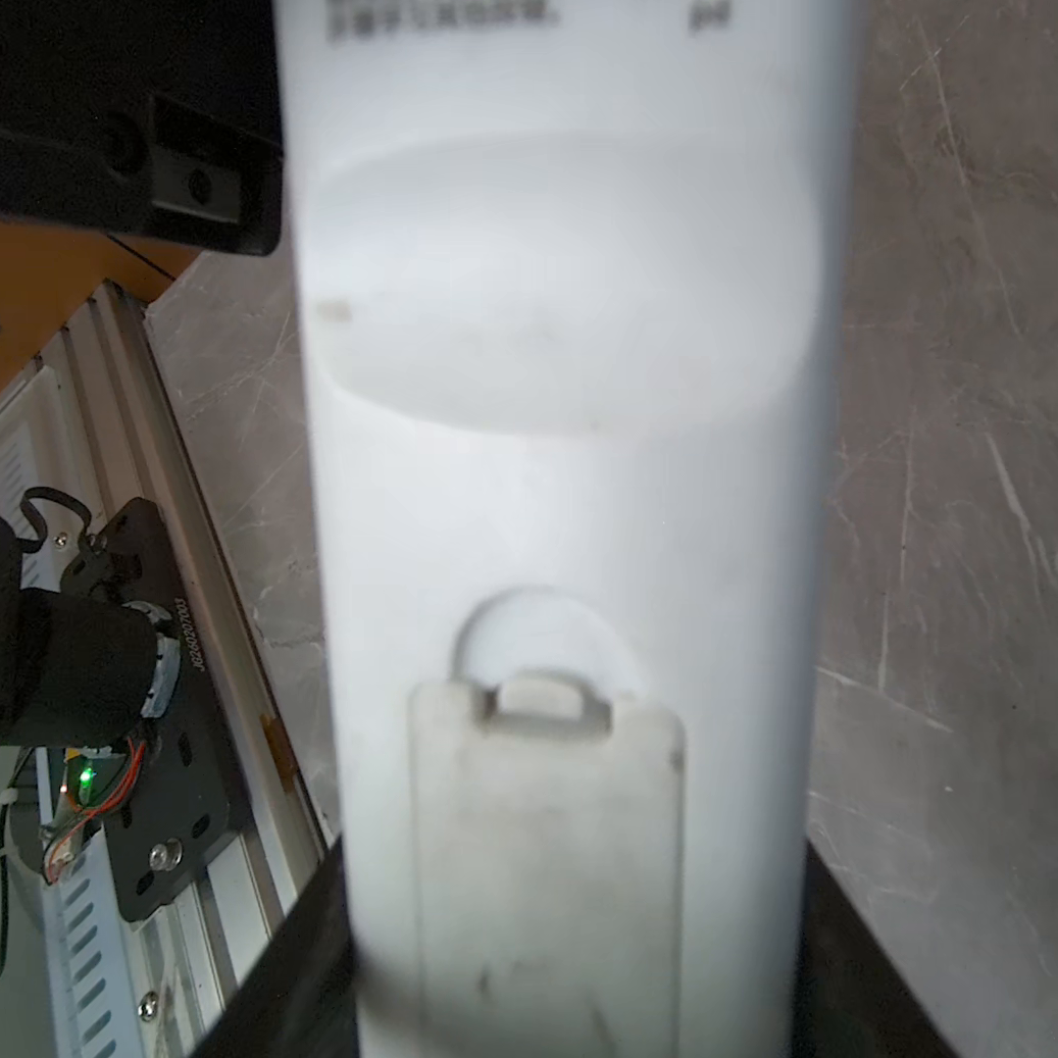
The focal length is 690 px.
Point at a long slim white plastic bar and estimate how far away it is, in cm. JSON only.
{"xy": [568, 47], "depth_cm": 5.2}
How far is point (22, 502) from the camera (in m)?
0.375
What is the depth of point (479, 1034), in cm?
6.6
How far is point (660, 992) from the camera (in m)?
0.064
